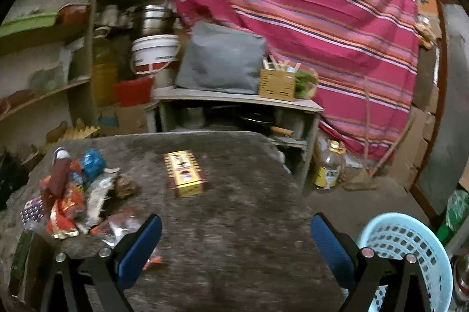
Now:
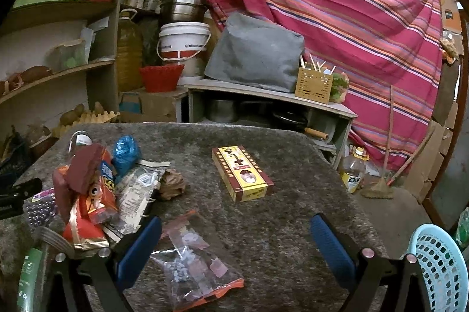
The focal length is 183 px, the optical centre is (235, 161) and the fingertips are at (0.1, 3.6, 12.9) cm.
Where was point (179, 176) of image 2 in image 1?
[129, 179]
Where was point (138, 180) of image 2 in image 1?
[100, 183]
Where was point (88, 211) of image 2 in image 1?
[63, 209]
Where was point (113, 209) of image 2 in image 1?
[82, 207]
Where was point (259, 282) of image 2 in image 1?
[179, 262]
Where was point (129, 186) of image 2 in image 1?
[94, 189]
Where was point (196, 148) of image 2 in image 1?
[154, 155]
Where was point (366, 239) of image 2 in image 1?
[299, 231]
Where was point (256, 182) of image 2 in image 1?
[192, 180]
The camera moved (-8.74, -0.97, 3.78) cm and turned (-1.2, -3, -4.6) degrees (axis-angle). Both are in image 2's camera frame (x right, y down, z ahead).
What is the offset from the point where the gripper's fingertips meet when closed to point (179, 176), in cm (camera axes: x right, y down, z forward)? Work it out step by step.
In image 1: (129, 179)
Lens distortion: too large to triangulate
Estimated depth: about 23.4 cm
Right of the camera: about -7.4 cm
Down from the camera: about 2.1 cm
Offset = (right, down, depth) - fingertips = (-7.4, 2.1, 23.4) - (0.1, 3.6, 12.9) = (-7.5, -1.5, 10.5) cm
If I closed now, would that point be between the fingertips? no
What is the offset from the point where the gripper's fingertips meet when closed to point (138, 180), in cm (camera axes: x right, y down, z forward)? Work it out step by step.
In image 1: (100, 183)
Lens distortion: too large to triangulate
Estimated depth: about 22.0 cm
Right of the camera: about -13.0 cm
Down from the camera: about 2.6 cm
Offset = (right, down, depth) - fingertips = (-13.0, 2.6, 22.0) - (0.1, 3.6, 12.9) = (-13.1, -1.0, 9.1) cm
If I closed now, would that point be between the fingertips? no
